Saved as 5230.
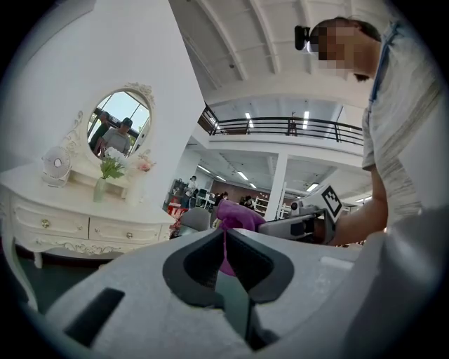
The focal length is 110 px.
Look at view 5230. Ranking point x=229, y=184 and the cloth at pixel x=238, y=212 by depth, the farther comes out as point x=229, y=184.
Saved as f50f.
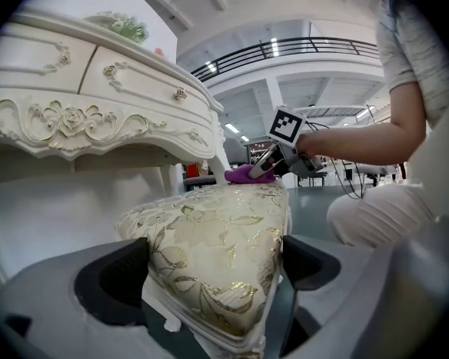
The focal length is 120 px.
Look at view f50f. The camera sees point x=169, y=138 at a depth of 0.7 feet.
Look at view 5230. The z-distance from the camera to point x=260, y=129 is 9.9 feet.
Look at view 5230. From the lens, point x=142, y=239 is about 1.5 feet away.
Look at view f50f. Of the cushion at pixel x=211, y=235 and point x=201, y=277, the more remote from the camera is the cushion at pixel x=211, y=235.
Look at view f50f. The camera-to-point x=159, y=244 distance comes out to 0.3 feet.
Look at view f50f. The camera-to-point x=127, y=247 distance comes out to 0.2 feet.
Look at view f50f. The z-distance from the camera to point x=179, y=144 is 0.8 feet.
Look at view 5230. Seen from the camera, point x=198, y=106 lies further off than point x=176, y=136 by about 0.5 feet.
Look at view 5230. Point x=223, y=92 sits 12.9 feet from the camera.
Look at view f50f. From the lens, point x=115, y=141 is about 0.4 feet away.
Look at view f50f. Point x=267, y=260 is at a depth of 0.2 feet.
